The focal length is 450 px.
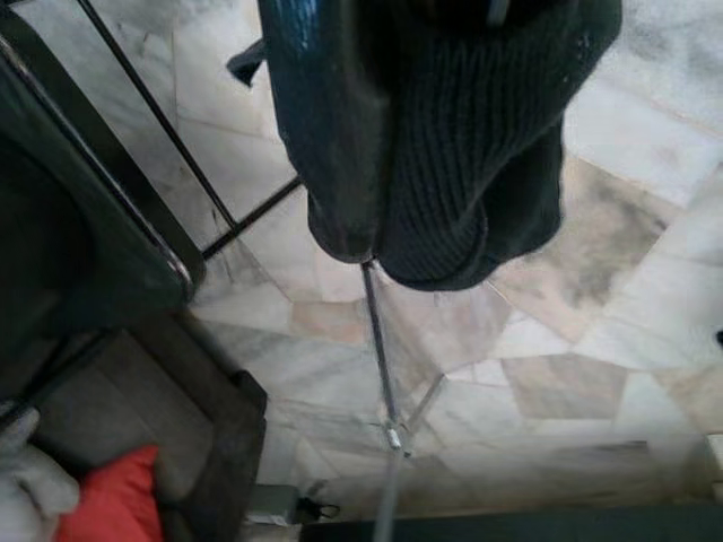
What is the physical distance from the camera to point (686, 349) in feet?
3.221

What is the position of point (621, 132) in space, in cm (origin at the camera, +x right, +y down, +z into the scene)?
(42.5, -23.7, 73.6)

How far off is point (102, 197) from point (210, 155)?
16.98 inches

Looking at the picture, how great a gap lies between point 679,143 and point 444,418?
0.855 m

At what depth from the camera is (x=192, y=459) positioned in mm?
950

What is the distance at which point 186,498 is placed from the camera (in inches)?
36.76

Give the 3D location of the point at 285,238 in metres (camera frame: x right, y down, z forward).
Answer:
(-0.162, -0.082, 0.959)

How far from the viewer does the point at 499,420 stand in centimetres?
122.9

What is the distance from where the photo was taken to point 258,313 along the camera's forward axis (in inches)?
43.75

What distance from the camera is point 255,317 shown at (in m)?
1.122

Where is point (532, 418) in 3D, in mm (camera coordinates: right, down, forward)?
(455, 376, 1204)

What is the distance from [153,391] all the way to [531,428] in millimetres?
956

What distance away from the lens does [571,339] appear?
1010 millimetres

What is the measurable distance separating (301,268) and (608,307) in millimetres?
657

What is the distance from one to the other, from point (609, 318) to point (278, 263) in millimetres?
723

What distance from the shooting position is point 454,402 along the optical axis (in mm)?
1209

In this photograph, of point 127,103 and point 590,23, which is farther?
point 127,103

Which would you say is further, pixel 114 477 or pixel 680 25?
pixel 114 477

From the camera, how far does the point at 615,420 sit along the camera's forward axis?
3.808 feet

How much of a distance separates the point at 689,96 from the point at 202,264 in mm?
762

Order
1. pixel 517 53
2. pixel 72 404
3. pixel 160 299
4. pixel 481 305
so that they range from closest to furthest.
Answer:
pixel 517 53, pixel 160 299, pixel 72 404, pixel 481 305

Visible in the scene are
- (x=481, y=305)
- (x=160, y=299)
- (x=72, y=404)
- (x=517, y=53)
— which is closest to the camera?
(x=517, y=53)

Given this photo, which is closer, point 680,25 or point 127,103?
point 680,25
